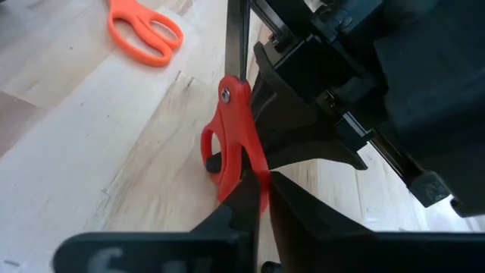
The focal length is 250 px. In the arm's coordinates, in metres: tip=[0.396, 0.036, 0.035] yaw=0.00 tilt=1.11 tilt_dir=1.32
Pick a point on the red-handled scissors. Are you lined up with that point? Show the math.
Red-handled scissors: pixel (233, 144)
Where the gripper would land if lowered vertically: (227, 218)
Gap right in the image ~ -0.017 m (measured parallel to the ground, though from here the point appears right of the landing spot)
Gap up in the image ~ 0.017 m
Image right, in the arm's axes = (cos(yaw), sin(yaw)) = (cos(0.00), sin(0.00)) = (1.000, 0.000)
Image up, in the arm's axes = (-sin(yaw), cos(yaw)) = (0.000, 1.000)
Move = gap right * image right + gap up * image up = -0.017 * (1.000, 0.000) + 0.017 * (0.000, 1.000) = (-0.017, 0.017) m
New position = tip + move = (0.396, 0.036) + (-0.017, 0.017) = (0.379, 0.053) m
Length of the move = sqrt((-0.017)**2 + 0.017**2) = 0.024 m
Lined up (within 0.02 m)? 0.024 >= 0.02, so no
